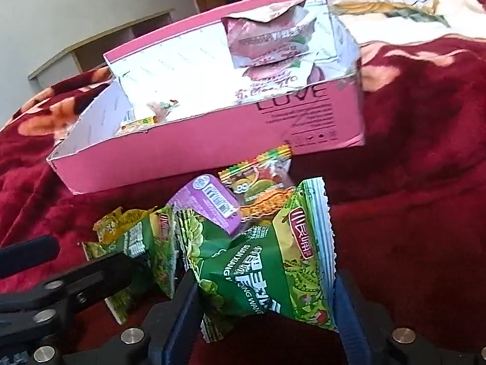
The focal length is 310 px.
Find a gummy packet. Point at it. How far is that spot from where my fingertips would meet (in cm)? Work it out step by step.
Where the fingertips would meet: at (273, 282), depth ≈ 12.9 cm
Gummy packet: at (279, 266), depth ≈ 10.6 cm
Ahead = object depth − fingertip depth = 10.6 − 12.9 = -2.3 cm
Right of the fingertips ≈ 0.2 cm
Down from the fingertips ≈ -1.2 cm
Distance = √(ahead² + right² + down²) = √((-2.3)² + 0.2² + (-1.2)²) = 2.6 cm
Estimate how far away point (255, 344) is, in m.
0.130
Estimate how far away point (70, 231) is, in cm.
24.8
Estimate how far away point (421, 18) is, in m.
0.481
